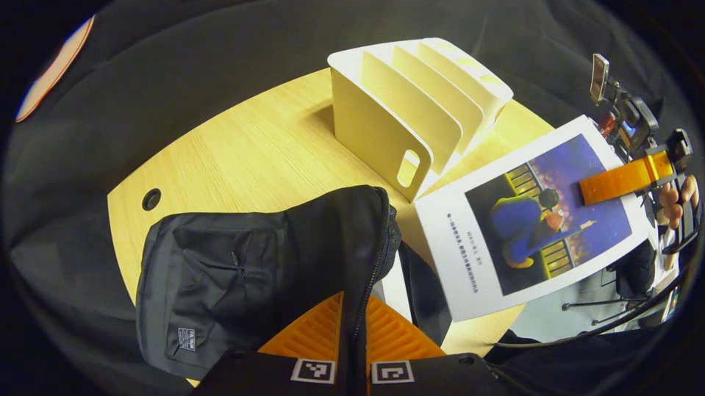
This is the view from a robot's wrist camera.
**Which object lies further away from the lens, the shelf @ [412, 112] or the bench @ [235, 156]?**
I think the bench.

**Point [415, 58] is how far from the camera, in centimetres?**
Maybe 35 centimetres.

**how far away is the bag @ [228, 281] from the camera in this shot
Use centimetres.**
26 centimetres or so.

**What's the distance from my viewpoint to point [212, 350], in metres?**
That's 0.20 metres.

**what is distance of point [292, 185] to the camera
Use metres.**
Depth: 0.39 metres.

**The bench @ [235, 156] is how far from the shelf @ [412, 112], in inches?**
About 13 inches.

